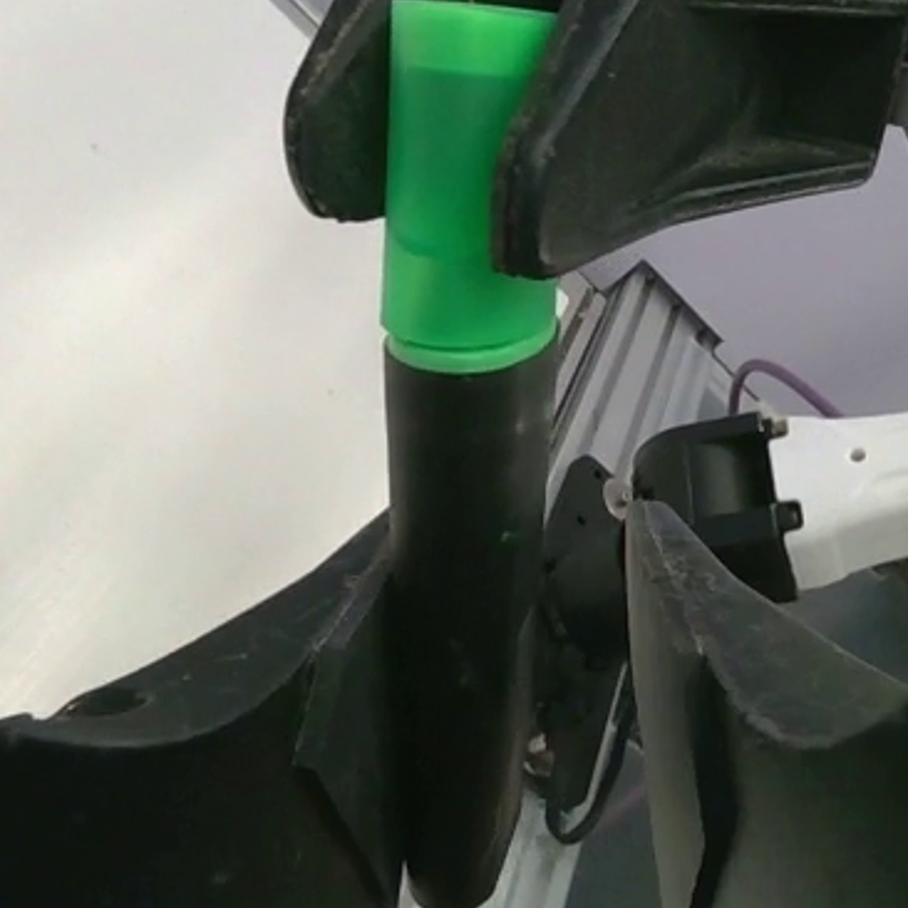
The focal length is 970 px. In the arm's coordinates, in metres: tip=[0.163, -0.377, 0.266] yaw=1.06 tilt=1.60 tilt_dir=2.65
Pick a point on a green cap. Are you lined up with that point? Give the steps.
Green cap: at (465, 172)
Where the gripper would land if lowered straight down: (1, 875)
Offset right in the image ≈ -0.050 m (measured in the arm's xy plane; from this camera angle, the point appears right of the landing spot)
Offset up in the image ≈ -0.012 m (measured in the arm's xy plane; from this camera angle, the point appears above the landing spot)
Image right, in the arm's axes = (cos(yaw), sin(yaw)) = (cos(1.06), sin(1.06)) = (0.489, 0.872)
Image up, in the arm's axes = (-sin(yaw), cos(yaw)) = (-0.872, 0.489)
Move = offset right × image right + offset up × image up = -0.050 × (0.489, 0.872) + (-0.012) × (-0.872, 0.489) = (-0.014, -0.049) m
New position = tip + move = (0.163, -0.377) + (-0.014, -0.049) = (0.149, -0.426) m
Distance to move = √((-0.014)² + (-0.049)²) = 0.051 m
Lined up (within 0.02 m)? 0.051 ≥ 0.02, so no
